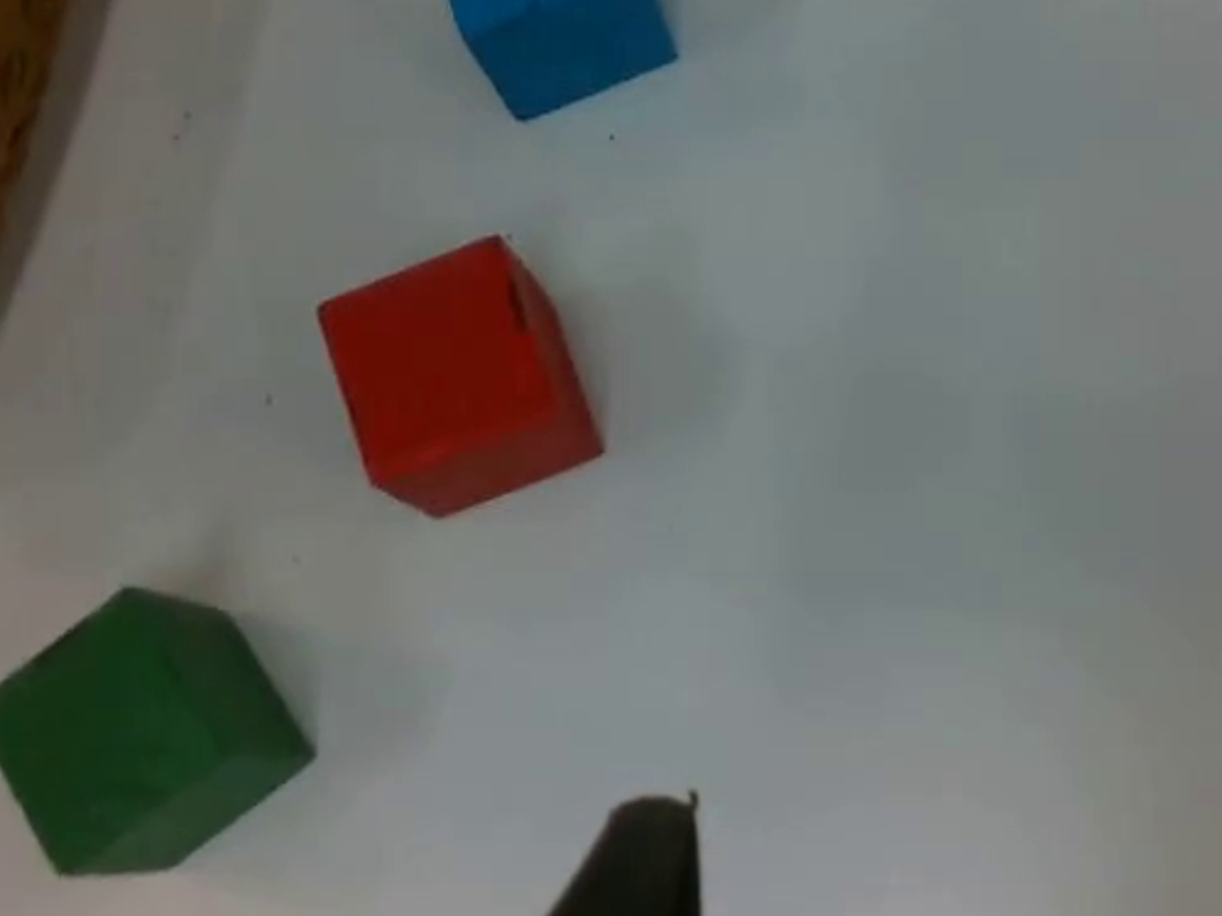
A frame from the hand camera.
(1) Hauling the red cube at (454, 366) over to the green cube at (143, 733), which side of the red cube at (454, 366) is the trailing side, left or right? Return JSON.
Solution: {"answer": "right"}
(2) If a banner gradually covered the image from the bottom up, which of the blue cube at (557, 11) or the red cube at (454, 366) would be hidden first? Return JSON.
Solution: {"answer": "the red cube"}
(3) If a horizontal line swept up the image from its bottom edge, which would it touch first, the blue cube at (557, 11) or the red cube at (454, 366)? Return JSON.
Solution: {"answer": "the red cube"}
(4) Seen from the camera, is the motion left or right when the hand shifts sideways from where the red cube at (454, 366) is to where the green cube at (143, 733) is? Return JSON.
Solution: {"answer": "left"}
